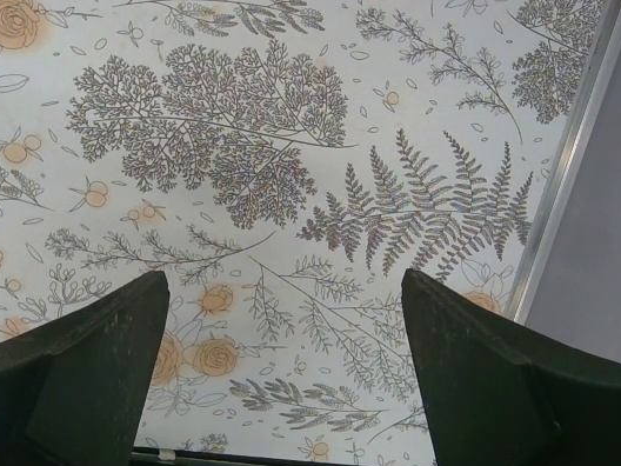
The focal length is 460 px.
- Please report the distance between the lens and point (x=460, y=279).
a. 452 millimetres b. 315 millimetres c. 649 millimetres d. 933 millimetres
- b
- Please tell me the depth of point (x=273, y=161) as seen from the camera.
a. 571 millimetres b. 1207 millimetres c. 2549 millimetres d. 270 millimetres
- d
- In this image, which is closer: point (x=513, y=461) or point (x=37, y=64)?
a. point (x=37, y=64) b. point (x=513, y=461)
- b
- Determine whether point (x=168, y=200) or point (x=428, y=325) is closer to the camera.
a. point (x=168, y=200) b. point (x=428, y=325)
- b
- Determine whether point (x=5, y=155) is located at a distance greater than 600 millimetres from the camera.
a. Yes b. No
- b
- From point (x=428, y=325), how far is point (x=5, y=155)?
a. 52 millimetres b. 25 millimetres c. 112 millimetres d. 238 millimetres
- d
